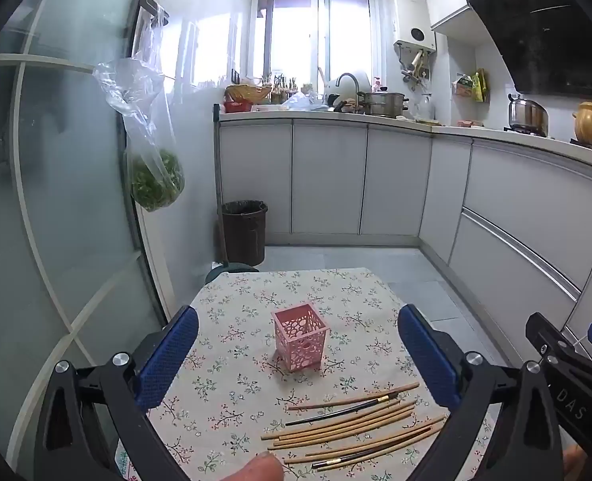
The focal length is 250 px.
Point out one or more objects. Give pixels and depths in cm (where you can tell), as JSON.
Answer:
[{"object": "pink perforated holder", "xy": [300, 341], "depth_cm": 37.7}, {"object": "dark bin", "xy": [245, 232], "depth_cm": 115.7}, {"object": "floral tablecloth", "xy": [236, 298], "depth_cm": 59.6}, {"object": "glass door", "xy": [61, 218]}]

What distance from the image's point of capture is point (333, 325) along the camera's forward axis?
514mm

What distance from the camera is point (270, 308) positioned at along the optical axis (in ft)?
1.858

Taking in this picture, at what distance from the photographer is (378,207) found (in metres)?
1.364

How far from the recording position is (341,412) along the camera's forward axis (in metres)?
0.322

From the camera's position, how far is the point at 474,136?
0.778 m

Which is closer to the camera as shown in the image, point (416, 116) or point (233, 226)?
point (233, 226)

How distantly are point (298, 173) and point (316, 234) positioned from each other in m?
0.377

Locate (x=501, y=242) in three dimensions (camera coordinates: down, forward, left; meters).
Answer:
(0.007, 0.683, -0.776)

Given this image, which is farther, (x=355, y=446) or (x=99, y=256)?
(x=99, y=256)

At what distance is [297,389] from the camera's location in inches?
14.67

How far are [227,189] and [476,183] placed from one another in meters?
1.276

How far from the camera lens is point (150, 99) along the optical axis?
22.9cm

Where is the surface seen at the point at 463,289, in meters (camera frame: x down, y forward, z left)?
(0.232, 0.946, -0.790)

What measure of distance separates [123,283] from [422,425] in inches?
23.41

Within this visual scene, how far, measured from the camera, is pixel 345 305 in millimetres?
574

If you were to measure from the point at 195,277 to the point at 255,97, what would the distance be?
3.382 feet
